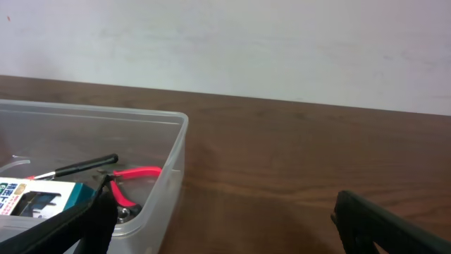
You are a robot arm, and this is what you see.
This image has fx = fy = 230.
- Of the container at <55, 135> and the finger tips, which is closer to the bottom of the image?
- the finger tips
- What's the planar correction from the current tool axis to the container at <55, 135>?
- left: 26.3 cm; down: 8.8 cm
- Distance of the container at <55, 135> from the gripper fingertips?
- 36.8 cm
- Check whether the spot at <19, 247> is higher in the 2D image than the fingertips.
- no
